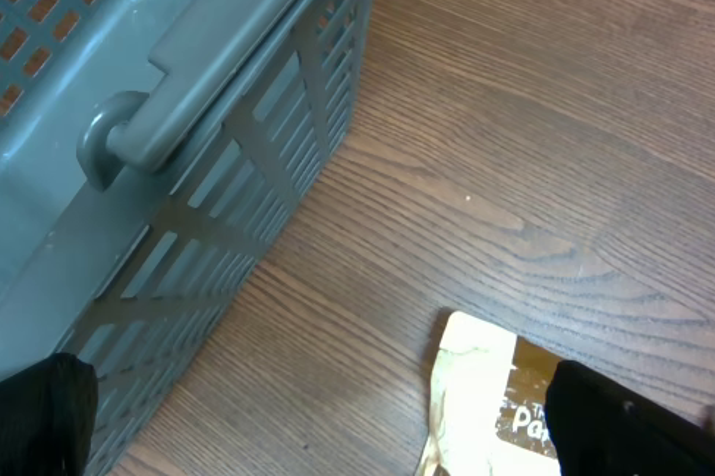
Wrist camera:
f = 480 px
The distance separating the grey plastic basket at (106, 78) from the fingertips is 37.0 cm.
